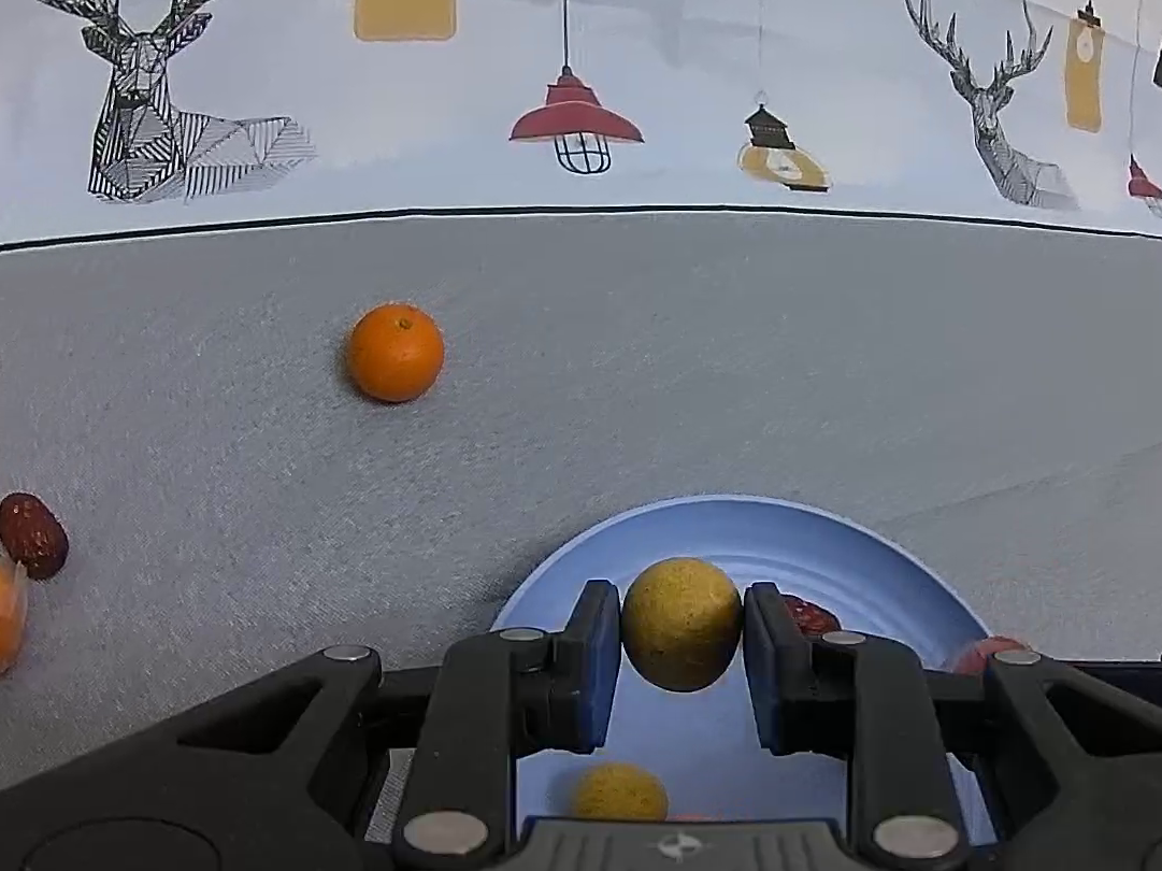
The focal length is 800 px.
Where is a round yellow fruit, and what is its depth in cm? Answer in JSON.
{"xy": [684, 622], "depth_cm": 13.9}
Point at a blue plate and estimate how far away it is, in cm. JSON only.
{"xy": [883, 555], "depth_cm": 29.2}
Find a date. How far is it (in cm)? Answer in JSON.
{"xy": [33, 536], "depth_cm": 19.4}
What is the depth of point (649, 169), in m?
0.45
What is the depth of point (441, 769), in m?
0.07
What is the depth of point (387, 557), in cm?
25.8
